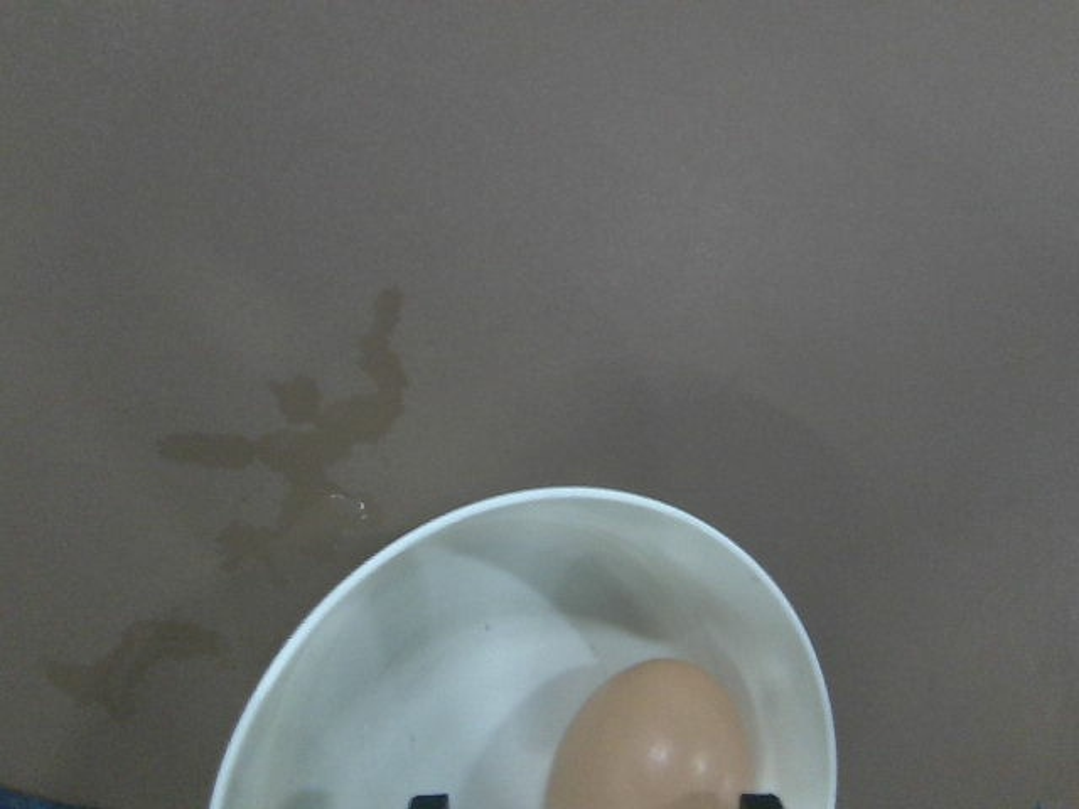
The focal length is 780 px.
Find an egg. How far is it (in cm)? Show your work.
Pixel: (658, 740)
Edge pixels: (565, 733), (744, 733)
Span in pixels = 744 - 565 = 179 px
True span ≈ 3.9 cm
Distance = focal length · true span / span in pixels = 780 · 3.9 / 179 = 17.0 cm
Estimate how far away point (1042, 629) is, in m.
0.248
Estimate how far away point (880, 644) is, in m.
0.225
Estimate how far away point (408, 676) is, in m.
0.173
